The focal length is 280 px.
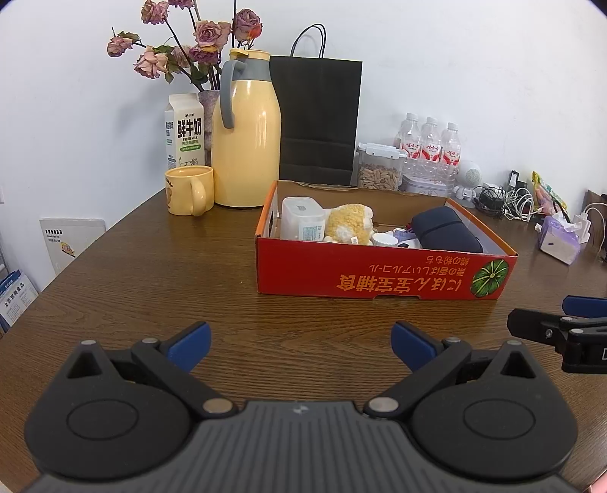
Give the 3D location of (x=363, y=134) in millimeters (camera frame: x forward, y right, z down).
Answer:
(710, 167, -322)

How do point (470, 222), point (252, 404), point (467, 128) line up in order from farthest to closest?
point (467, 128), point (470, 222), point (252, 404)

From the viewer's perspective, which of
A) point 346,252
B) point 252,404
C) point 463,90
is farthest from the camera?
point 463,90

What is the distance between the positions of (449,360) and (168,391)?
0.279ft

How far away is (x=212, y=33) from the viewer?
1.345 feet

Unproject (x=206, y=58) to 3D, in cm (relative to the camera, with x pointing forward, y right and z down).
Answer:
(45.9, -19.7, -40.1)

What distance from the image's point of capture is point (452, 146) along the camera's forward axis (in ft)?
2.190

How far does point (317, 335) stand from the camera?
0.868 ft

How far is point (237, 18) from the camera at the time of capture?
417mm

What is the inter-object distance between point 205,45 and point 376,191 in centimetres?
44.6

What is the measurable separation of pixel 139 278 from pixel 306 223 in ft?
0.729

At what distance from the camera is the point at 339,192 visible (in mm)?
483

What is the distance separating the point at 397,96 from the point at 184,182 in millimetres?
584

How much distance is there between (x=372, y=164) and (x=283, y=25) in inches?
17.68

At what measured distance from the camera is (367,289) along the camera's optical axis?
309 millimetres

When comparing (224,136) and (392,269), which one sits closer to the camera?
(392,269)

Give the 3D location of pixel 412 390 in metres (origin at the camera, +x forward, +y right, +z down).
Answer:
(0.066, 0.030, 0.037)

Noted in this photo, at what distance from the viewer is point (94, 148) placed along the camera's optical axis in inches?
28.08

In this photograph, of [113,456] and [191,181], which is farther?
[191,181]

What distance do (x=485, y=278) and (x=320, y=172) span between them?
0.450 metres

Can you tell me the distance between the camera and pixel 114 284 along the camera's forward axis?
0.302 meters

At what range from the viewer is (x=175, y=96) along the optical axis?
0.518 meters

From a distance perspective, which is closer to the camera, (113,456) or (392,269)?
(113,456)
